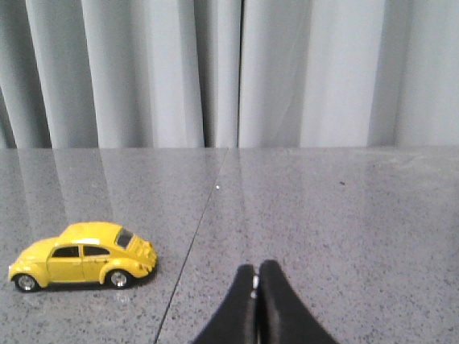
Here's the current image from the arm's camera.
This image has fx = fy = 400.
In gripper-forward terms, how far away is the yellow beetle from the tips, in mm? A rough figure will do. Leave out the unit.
164
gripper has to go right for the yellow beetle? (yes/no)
no
